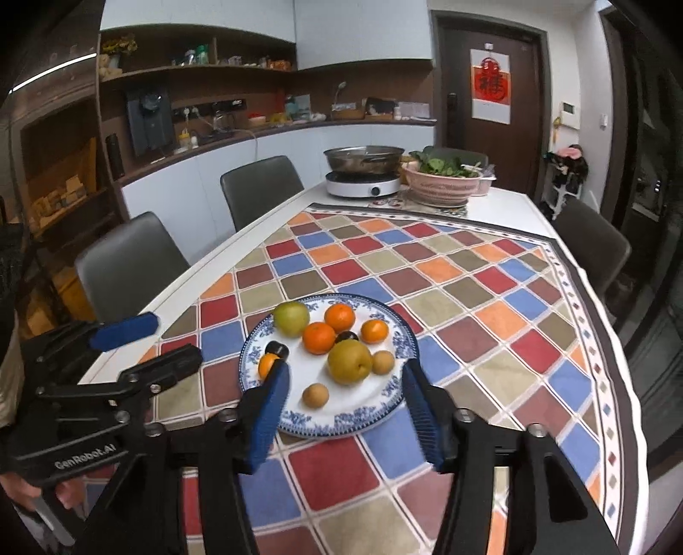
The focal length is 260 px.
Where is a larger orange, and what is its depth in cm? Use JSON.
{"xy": [319, 336], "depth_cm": 30.6}
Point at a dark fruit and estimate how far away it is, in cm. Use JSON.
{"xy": [276, 347], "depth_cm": 29.9}
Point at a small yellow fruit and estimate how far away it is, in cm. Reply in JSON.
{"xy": [316, 394], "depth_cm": 24.4}
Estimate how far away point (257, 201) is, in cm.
88.1
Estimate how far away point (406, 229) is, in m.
0.593
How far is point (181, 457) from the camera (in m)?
0.060
